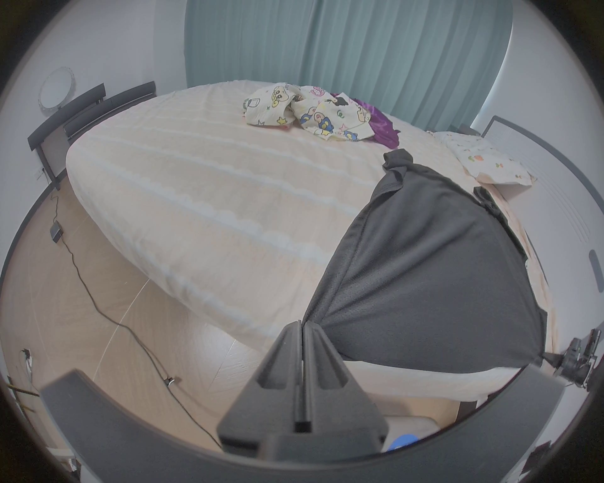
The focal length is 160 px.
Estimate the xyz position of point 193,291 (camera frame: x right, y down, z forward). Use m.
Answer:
(-0.095, 0.044, 0.124)

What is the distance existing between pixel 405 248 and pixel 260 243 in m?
0.14

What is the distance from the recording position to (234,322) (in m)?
0.12

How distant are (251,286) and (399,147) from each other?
1.712ft

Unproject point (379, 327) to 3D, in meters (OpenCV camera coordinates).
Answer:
(0.059, 0.065, 0.107)

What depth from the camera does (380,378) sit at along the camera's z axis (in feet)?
0.31

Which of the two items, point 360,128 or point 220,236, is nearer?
point 220,236

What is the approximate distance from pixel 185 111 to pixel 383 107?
155.0cm

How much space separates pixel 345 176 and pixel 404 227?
115 millimetres

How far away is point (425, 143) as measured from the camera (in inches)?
22.01

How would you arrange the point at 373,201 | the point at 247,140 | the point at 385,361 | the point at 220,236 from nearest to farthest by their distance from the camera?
the point at 385,361 < the point at 220,236 < the point at 373,201 < the point at 247,140

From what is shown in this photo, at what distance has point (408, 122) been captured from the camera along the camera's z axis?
1.11m

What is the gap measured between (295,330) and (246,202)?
134 millimetres

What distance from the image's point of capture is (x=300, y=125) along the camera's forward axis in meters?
0.33

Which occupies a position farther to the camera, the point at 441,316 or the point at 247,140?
the point at 247,140

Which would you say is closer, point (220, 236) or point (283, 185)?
point (220, 236)

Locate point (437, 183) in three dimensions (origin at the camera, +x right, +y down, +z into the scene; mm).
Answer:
(243, -104, 231)

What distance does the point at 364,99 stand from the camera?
111.5cm

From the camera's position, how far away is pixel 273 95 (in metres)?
0.26

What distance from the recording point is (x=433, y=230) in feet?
0.54

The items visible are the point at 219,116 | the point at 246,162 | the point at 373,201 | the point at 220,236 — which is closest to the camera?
the point at 220,236

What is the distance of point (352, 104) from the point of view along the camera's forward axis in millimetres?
321

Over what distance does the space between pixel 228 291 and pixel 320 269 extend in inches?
3.03
